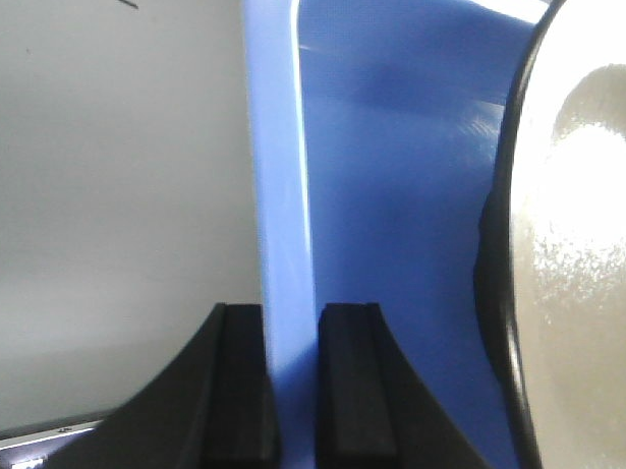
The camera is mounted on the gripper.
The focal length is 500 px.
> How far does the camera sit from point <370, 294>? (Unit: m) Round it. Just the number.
0.21
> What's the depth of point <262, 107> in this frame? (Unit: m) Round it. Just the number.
0.11
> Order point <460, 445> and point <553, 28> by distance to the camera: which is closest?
point <460, 445>
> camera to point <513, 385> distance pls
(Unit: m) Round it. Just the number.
0.11
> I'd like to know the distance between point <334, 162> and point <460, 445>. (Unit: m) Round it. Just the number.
0.15
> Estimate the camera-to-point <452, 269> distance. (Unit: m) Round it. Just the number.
0.22
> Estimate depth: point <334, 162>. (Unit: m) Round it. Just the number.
0.21
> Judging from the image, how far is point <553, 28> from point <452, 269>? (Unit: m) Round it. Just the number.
0.11
